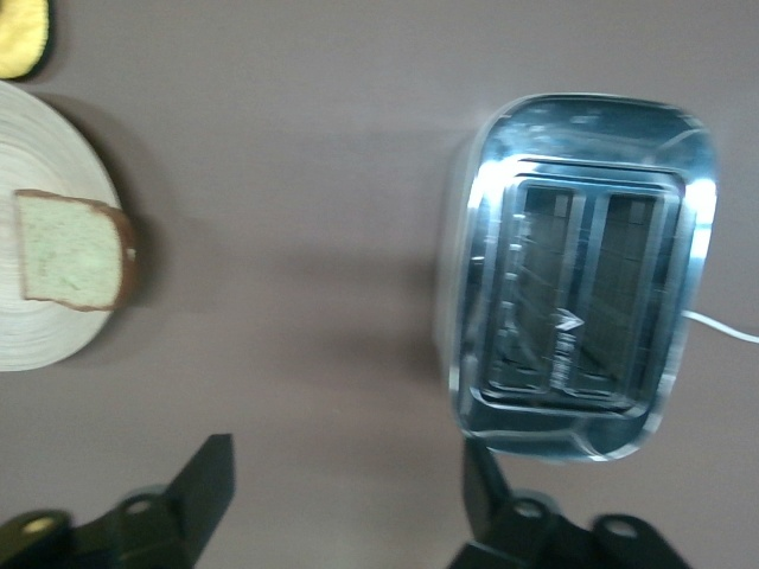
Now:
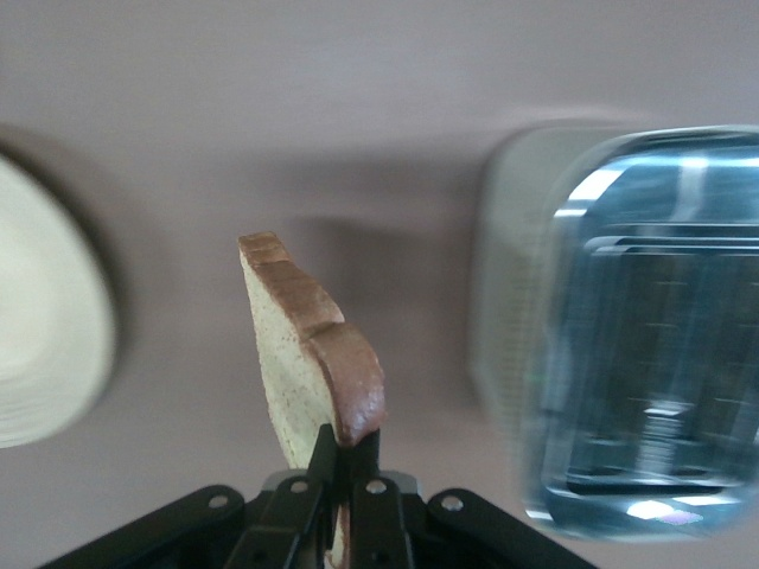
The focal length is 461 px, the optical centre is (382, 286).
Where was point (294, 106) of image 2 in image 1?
[302, 98]
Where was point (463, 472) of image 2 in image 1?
[426, 446]
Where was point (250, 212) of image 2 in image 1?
[257, 183]
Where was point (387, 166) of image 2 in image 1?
[373, 152]
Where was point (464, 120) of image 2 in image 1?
[438, 118]
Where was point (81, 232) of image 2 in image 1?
[117, 190]
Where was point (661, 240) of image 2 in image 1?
[559, 174]
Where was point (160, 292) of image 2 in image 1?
[174, 246]
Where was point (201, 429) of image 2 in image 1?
[191, 378]
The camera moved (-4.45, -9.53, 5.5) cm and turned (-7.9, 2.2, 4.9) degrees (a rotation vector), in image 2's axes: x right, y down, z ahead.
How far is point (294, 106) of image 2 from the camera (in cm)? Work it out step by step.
In image 1: (302, 98)
Lens distortion: small
With the camera's turn undone = (302, 98) rotated by (7.9, -2.2, -4.9) degrees = (257, 26)
Disparity in y = 26 - 106 = -80 px
Pixels from centre = 26 - 286 = -260 px
Depth = (focal length × move down - pixels from centre × move ahead) / disparity = (461 × (-9.53) - (-260) × 5.5) / (-80) = (-4393.33 - (-1430)) / (-80) = -2963.33 / (-80) = 37.0 cm
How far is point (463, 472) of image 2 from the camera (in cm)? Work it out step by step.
In image 1: (426, 446)
Lens distortion: small
With the camera's turn undone = (426, 446) rotated by (7.9, -2.2, -4.9) degrees = (417, 374)
Disparity in y = 374 - 472 = -98 px
Pixels from centre = 374 - 286 = 88 px
Depth = (focal length × move down - pixels from centre × move ahead) / disparity = (461 × (-9.53) - 88 × 5.5) / (-98) = (-4393.33 - 484) / (-98) = -4877.33 / (-98) = 49.8 cm
